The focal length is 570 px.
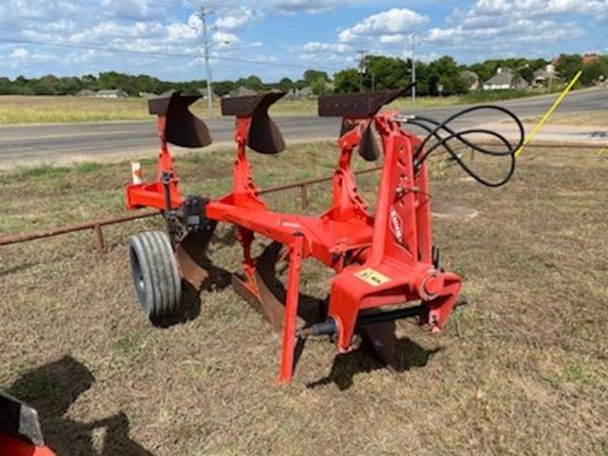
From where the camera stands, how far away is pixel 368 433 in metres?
3.07

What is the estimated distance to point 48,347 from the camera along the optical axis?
4121 mm

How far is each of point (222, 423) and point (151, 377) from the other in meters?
0.74

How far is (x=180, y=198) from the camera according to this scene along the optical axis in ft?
16.6

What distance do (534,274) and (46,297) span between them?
178 inches

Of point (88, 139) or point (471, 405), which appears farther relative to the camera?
point (88, 139)

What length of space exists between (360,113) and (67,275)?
3.57 m

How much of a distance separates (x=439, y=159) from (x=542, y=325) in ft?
28.9

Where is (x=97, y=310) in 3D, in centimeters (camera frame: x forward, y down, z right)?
(477, 69, -173)

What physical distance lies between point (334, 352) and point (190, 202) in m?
1.70

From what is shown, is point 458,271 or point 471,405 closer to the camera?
point 471,405

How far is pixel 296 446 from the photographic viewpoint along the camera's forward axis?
2990 millimetres

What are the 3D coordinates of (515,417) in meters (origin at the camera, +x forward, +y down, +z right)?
(3.19, 1.06, 1.19)

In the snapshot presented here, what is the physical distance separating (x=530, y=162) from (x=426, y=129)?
33.7ft

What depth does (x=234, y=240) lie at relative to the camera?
21.8 feet

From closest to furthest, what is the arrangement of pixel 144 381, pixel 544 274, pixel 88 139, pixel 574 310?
pixel 144 381, pixel 574 310, pixel 544 274, pixel 88 139

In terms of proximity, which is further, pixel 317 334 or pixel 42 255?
pixel 42 255

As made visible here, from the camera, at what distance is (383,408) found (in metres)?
3.31

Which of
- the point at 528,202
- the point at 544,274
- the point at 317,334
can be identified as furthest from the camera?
the point at 528,202

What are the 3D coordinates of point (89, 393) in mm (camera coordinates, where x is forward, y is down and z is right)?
(3518, 1023, -1327)

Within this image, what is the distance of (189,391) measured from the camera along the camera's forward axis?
3.52 meters

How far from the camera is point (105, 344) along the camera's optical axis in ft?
13.6

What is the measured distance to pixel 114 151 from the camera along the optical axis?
55.0 feet
